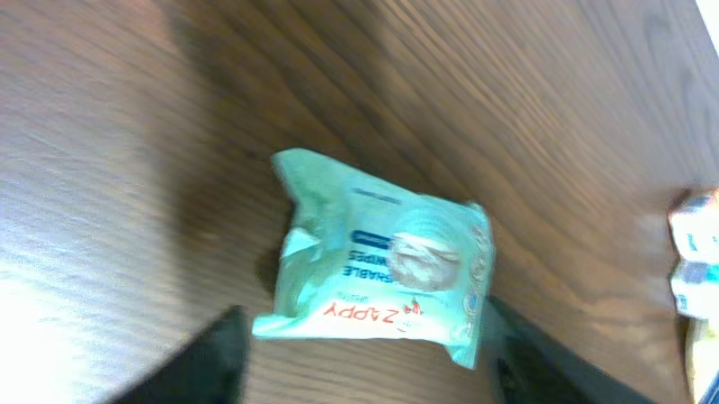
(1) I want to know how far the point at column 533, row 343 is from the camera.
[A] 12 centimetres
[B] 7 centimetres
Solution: B
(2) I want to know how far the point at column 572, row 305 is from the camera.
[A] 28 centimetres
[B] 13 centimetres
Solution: A
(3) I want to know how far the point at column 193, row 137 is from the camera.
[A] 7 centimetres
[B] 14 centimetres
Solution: B
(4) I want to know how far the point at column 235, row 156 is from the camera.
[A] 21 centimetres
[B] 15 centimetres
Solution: B
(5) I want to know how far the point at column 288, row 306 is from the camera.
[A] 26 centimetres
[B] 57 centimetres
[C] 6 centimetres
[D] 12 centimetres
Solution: D
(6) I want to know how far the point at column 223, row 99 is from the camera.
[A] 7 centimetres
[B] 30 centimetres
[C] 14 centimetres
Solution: C
